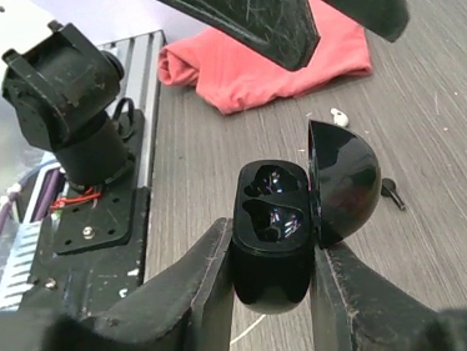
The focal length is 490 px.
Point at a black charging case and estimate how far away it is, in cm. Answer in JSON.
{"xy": [265, 224], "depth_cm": 12.8}
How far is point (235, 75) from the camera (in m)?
0.56
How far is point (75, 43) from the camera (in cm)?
40.4
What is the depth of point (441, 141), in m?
0.45
